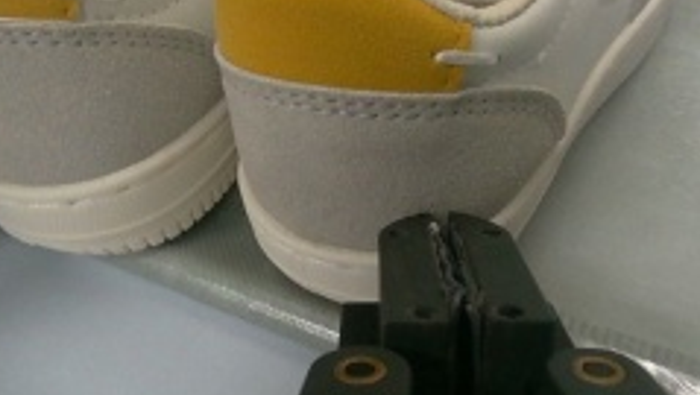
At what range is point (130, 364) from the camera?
0.450ft

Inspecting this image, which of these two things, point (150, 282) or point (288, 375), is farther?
point (150, 282)

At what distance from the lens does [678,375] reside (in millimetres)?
114

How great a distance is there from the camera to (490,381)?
7.5 cm

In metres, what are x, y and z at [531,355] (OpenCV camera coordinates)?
(0.022, 0.019, 0.074)

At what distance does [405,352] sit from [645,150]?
0.099 m

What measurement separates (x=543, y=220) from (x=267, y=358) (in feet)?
0.220

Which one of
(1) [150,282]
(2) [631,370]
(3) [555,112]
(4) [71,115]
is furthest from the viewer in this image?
(1) [150,282]

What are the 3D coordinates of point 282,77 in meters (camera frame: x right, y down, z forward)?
(-0.009, -0.016, 0.088)

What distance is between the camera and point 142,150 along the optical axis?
0.443 ft

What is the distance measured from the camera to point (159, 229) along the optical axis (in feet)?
0.471

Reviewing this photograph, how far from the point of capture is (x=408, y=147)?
3.62 inches

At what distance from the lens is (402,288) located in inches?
3.26

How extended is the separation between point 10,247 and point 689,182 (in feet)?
0.541

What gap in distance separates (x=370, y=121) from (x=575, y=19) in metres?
0.035

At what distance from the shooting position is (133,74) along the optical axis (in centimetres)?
12.5

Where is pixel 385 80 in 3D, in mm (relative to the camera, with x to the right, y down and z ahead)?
(5, -15, 85)

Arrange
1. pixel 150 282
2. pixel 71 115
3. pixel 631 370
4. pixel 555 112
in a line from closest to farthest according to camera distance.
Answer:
1. pixel 631 370
2. pixel 555 112
3. pixel 71 115
4. pixel 150 282

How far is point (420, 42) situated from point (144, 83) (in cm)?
6.7

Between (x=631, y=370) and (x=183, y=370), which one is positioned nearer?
(x=631, y=370)

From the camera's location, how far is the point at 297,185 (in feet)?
0.325

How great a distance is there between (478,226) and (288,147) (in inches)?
1.24
